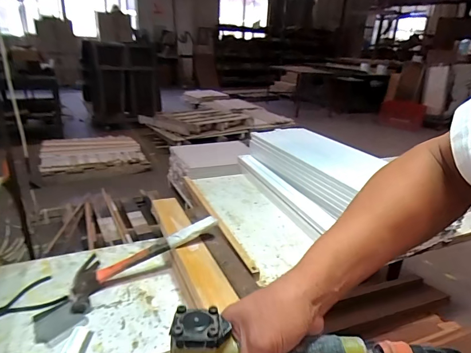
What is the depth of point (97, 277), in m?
0.64
